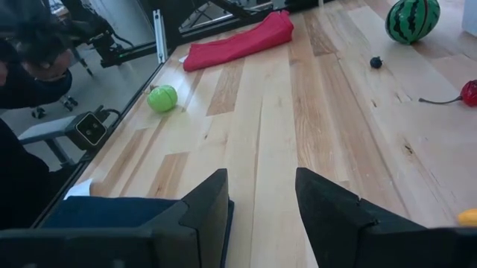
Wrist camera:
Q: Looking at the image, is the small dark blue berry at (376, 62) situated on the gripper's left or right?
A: Right
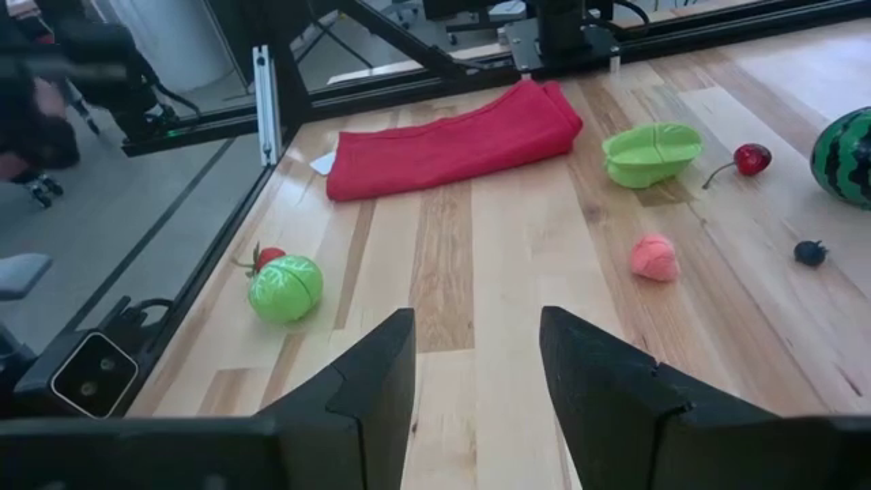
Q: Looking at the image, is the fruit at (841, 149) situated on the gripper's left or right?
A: Right
